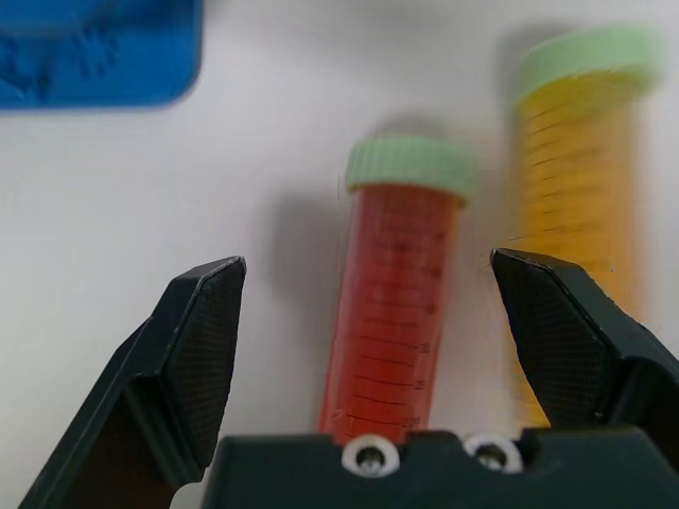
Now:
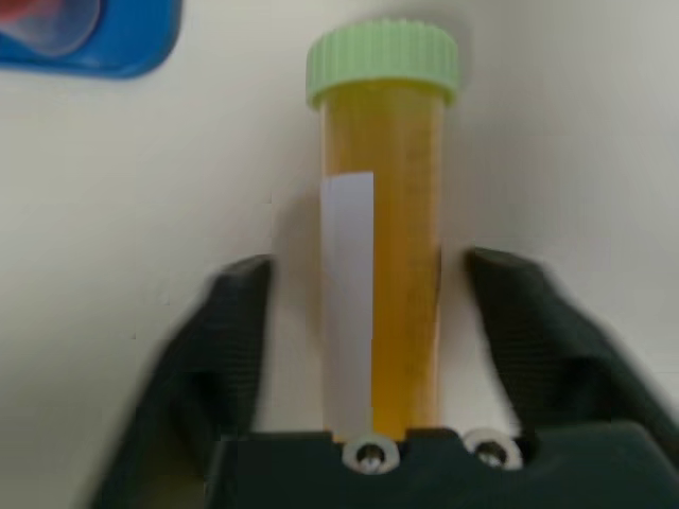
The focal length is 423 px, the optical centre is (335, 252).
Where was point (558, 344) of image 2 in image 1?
on the gripper
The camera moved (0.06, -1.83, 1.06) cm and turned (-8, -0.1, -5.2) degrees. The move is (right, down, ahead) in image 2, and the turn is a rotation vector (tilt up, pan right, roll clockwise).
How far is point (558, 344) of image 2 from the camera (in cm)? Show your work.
Match in image 1: it moves with the camera, so can't triangulate
Depth ~ 7.0 cm
